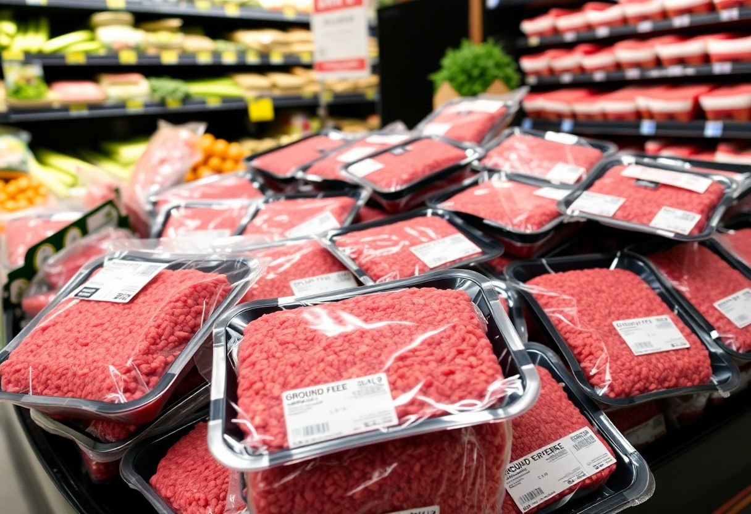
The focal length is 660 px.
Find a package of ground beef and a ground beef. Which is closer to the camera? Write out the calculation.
Package of ground beef: pixel (412, 245), depth ≈ 67.8 cm
Ground beef: pixel (365, 353), depth ≈ 42.7 cm
Depths: 42.7 < 67.8
Closer: ground beef
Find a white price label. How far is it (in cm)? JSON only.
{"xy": [337, 409], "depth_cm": 39.0}
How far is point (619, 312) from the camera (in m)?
0.611
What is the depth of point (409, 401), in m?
0.393
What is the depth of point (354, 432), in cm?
37.9
